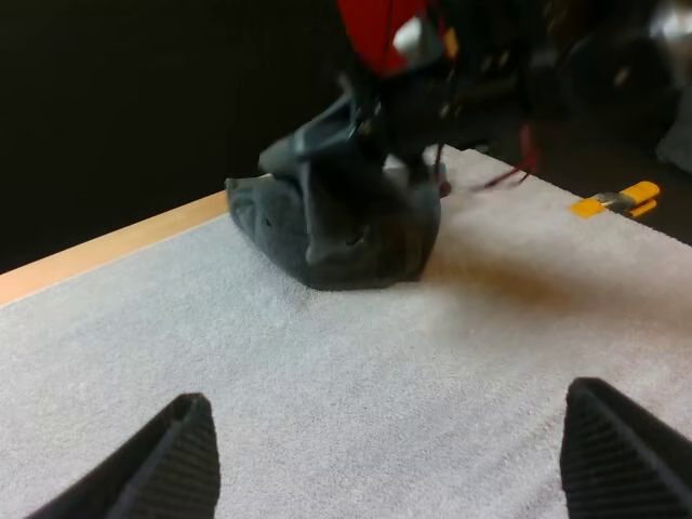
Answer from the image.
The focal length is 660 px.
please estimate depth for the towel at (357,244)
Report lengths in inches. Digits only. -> 24.3
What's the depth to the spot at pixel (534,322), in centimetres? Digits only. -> 61.2
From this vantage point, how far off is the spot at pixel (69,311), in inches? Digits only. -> 25.0
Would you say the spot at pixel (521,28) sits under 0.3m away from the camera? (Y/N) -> N.
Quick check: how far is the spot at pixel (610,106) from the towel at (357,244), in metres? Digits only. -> 0.261
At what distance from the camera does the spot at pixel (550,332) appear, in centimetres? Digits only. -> 60.2
